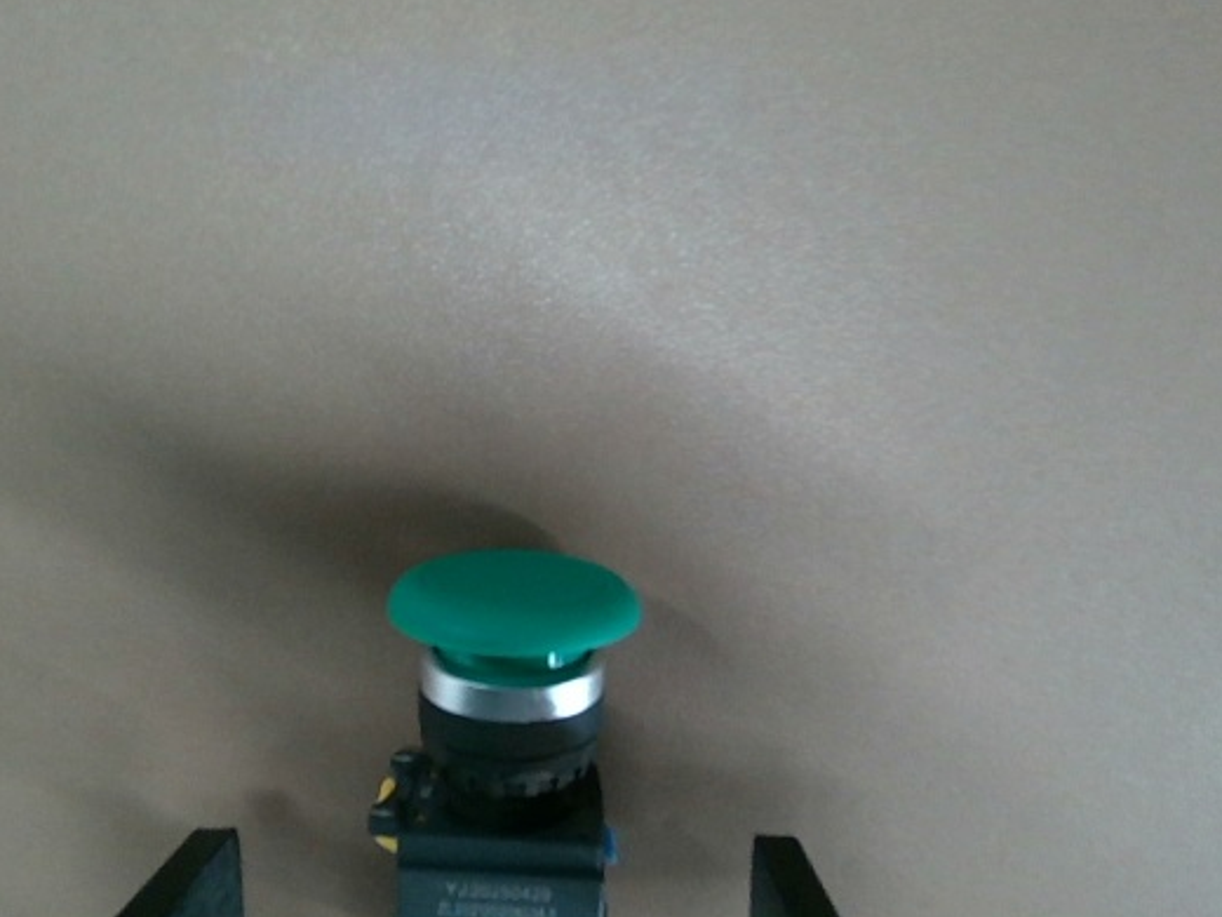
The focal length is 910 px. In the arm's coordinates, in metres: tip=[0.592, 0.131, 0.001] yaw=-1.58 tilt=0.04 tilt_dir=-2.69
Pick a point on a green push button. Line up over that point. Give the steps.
Green push button: pixel (508, 774)
Spot straight below the gripper: (505, 861)
Gap right in the picture ≈ 0.003 m
Gap up in the picture ≈ 0.027 m
Picture right, in the arm's axes = (cos(yaw), sin(yaw)) = (cos(-1.58), sin(-1.58)) = (-0.009, -1.000)
Picture up, in the arm's axes = (-sin(yaw), cos(yaw)) = (1.000, -0.009)
Move = gap right · picture right + gap up · picture up = 0.003 · (-0.009, -1.000) + 0.027 · (1.000, -0.009) = (0.027, -0.003) m
Goal = tip + move = (0.592, 0.131) + (0.027, -0.003) = (0.619, 0.128) m
Length of the move = √(0.027² + (-0.003)²) = 0.027 m
Lined up to begin with (within 0.02 m)? 0.027 ≥ 0.02, so no
